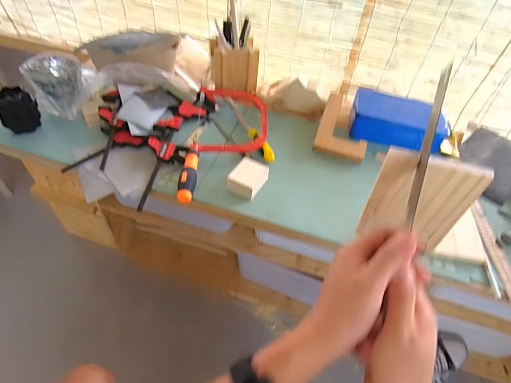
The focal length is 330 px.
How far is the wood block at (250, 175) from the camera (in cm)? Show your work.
Edges: (259, 161), (234, 194)
True span ≈ 7.1 cm
Span in pixels = √((259 − 234)² + (194 − 161)²) = 41 px
Depth = focal length × true span ÷ span in pixels = 330 × 7.1 ÷ 41 = 57.1 cm
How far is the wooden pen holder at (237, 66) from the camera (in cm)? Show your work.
Edges: (250, 37), (250, 93)
True span ≈ 12.7 cm
Span in pixels = 93 − 37 = 56 px
Depth = focal length × true span ÷ span in pixels = 330 × 12.7 ÷ 56 = 74.8 cm
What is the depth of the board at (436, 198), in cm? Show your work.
Edges: (382, 161), (486, 188)
True span ≈ 12.3 cm
Span in pixels = √((486 − 382)² + (188 − 161)²) = 107 px
Depth = focal length × true span ÷ span in pixels = 330 × 12.3 ÷ 107 = 37.9 cm
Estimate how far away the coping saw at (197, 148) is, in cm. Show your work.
Edges: (216, 88), (188, 203)
True span ≈ 23.1 cm
Span in pixels = √((216 − 188)² + (203 − 88)²) = 118 px
Depth = focal length × true span ÷ span in pixels = 330 × 23.1 ÷ 118 = 64.6 cm
